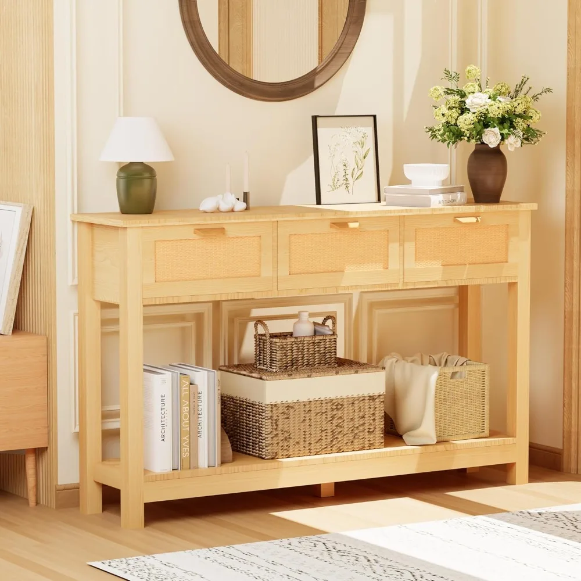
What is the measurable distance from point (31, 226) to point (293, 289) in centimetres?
93

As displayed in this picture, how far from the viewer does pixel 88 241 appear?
19.5 ft

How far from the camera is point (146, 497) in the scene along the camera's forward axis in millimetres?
5692

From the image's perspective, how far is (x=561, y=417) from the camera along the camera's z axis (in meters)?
7.07

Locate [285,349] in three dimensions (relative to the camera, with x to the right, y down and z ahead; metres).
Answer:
(-0.02, 0.20, 6.15)

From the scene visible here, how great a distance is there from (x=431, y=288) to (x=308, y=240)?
1.32 m

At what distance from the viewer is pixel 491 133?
6.48m

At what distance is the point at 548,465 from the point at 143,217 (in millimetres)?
2274

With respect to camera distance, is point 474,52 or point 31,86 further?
point 474,52

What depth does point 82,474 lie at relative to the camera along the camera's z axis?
237 inches

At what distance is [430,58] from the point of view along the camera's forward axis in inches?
280

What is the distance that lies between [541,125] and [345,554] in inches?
96.7

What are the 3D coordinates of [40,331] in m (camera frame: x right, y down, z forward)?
(-0.83, 0.14, 6.14)

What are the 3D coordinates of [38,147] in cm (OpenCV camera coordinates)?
(-83, -47, 603)

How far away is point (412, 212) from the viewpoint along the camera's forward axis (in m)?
6.16

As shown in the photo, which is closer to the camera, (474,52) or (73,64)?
(73,64)

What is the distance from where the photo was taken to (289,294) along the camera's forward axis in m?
5.92

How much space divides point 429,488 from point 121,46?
1.91 meters

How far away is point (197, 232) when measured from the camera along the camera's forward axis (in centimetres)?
565

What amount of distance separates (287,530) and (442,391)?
3.53ft
